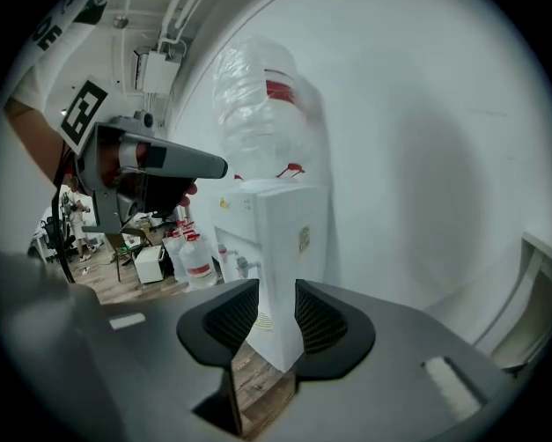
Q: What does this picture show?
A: A wide-angle view past a gripper's black ribbed fingers shows a white water dispenser with a large clear bottle on top against a white wall, with another handheld device on the left and more bottles on the floor behind.
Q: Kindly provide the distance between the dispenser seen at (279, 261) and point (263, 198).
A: 13.1 centimeters
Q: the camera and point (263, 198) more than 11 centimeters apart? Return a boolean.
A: True
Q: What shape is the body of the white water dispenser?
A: It is a tall, upright rectangular box.
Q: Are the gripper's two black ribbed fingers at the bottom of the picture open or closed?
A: Open, with a gap
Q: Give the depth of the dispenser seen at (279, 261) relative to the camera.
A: 26.3 centimeters
